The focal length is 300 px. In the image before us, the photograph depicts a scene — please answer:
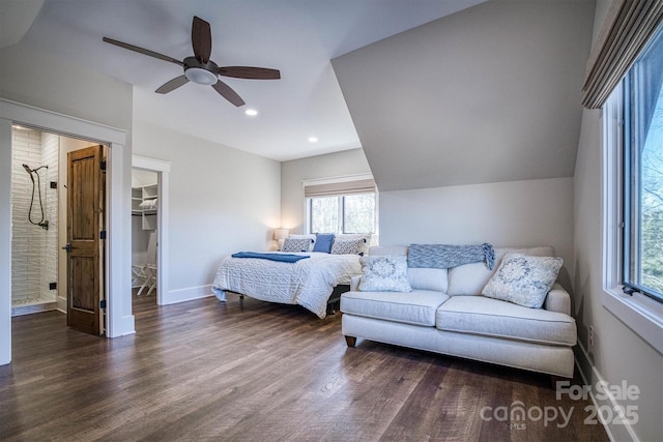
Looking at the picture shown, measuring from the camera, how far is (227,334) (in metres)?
3.15

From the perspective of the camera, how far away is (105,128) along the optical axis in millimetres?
3047

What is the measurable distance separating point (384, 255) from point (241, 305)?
91.8 inches

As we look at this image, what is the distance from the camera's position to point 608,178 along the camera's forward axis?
5.67 feet

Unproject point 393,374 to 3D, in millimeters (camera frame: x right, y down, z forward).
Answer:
(466, 1160, 2270)

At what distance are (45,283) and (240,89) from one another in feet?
13.7

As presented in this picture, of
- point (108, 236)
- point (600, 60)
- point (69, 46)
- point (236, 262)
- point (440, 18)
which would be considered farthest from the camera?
point (236, 262)

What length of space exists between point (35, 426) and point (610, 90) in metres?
3.55

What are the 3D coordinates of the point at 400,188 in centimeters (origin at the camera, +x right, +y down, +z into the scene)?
(86, -40, 375)

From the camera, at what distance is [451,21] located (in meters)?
2.19

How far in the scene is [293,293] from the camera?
374cm

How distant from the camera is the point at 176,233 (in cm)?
466

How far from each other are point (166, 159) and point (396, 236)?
11.7ft

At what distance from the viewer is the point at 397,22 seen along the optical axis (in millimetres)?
2236

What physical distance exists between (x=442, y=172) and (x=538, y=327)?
1.83 m

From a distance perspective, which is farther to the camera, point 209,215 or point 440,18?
point 209,215

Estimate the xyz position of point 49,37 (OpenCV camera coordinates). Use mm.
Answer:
(-2332, -1515, 2479)

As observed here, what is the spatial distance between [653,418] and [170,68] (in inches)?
157

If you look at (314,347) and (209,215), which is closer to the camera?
(314,347)

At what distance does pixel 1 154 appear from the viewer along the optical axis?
242 centimetres

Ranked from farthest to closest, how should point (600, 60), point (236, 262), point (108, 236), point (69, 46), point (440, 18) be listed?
point (236, 262), point (108, 236), point (69, 46), point (440, 18), point (600, 60)

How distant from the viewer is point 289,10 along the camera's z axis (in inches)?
83.8

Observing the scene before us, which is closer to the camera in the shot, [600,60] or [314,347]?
[600,60]
